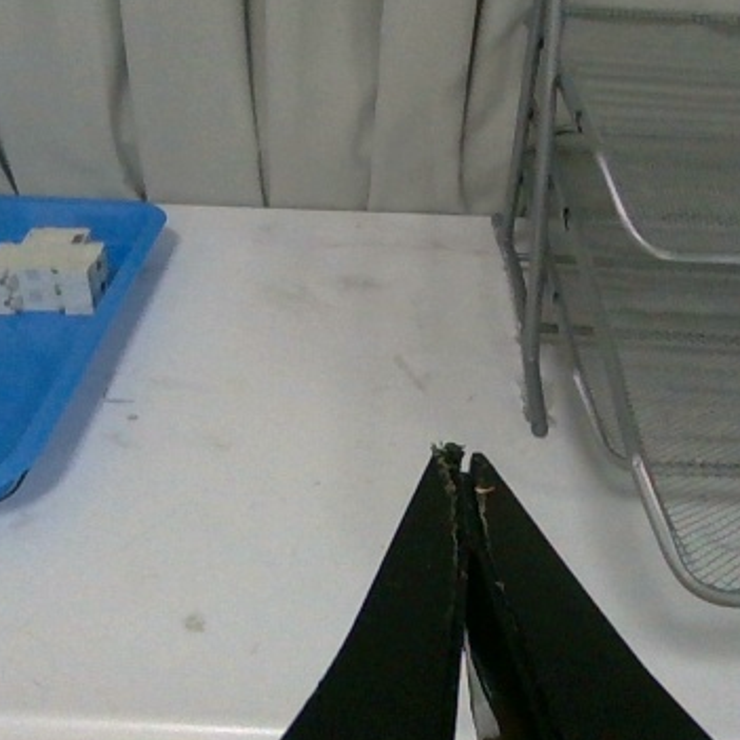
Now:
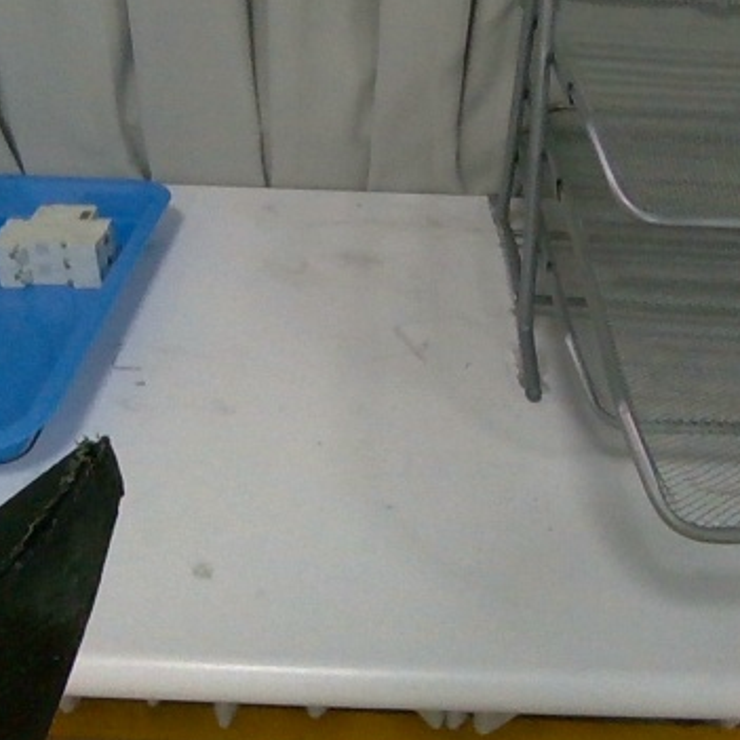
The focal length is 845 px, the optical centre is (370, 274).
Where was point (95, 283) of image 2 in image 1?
[88, 310]
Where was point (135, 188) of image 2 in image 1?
[130, 209]
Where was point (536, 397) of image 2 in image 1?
[542, 432]
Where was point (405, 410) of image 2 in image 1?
[406, 446]
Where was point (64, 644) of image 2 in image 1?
on the gripper
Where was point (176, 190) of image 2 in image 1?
[171, 211]
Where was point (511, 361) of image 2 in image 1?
[516, 393]
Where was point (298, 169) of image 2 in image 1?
[297, 189]
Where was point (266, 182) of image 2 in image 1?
[264, 202]
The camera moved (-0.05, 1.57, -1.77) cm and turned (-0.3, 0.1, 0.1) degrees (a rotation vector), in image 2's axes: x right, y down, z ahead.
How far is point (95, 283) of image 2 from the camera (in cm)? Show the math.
Same point in image 1: (88, 310)
Lens distortion: small
Corrected for the turn = (88, 310) rotated by (0.3, -0.1, -0.1) degrees = (86, 306)
Shift in y = 306 - 283 = 23 px
Pixels from centre = 306 - 274 = 32 px
Depth = (focal length * move down - pixels from centre * move ahead) / shift = (845 * 1.57 - 32 * (-1.77)) / 23 = (1326.65 - (-56.64)) / 23 = 1383.29 / 23 = 60.1 cm
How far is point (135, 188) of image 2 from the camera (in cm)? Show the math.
Same point in image 1: (130, 209)
Lens distortion: small
Corrected for the turn = (130, 209) rotated by (0.3, -0.1, -0.1) degrees = (128, 205)
Shift in y = 205 - 188 = 17 px
Pixels from centre = 205 - 274 = -69 px
Depth = (focal length * move down - pixels from centre * move ahead) / shift = (845 * 1.57 - (-69) * (-1.77)) / 17 = (1326.65 - 122.13) / 17 = 1204.52 / 17 = 70.9 cm
